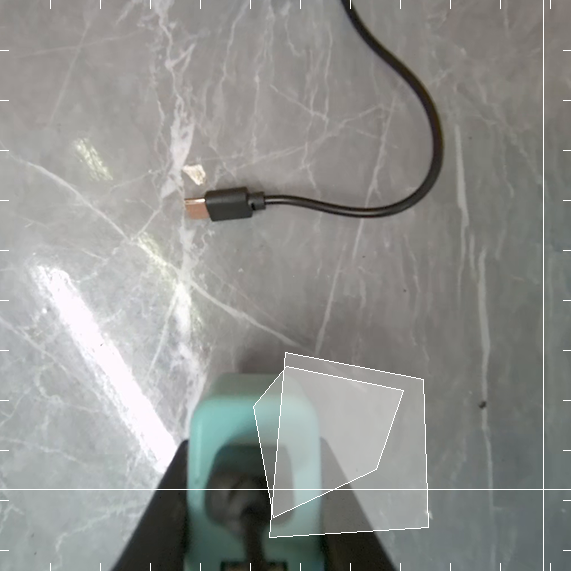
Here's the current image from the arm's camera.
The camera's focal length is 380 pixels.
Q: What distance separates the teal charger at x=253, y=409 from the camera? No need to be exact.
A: 8 cm
